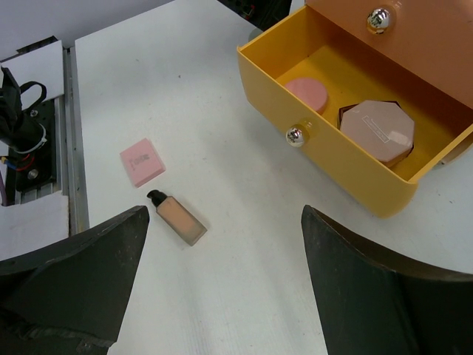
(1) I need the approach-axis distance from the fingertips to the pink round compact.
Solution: 217 mm or so.
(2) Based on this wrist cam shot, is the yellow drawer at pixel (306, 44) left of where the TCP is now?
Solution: No.
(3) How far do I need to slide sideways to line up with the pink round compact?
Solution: Probably 88 mm to the right.
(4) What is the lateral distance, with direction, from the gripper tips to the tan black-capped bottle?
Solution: Close to 84 mm to the left.
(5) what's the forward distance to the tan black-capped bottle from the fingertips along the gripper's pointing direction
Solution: That'd be 138 mm.
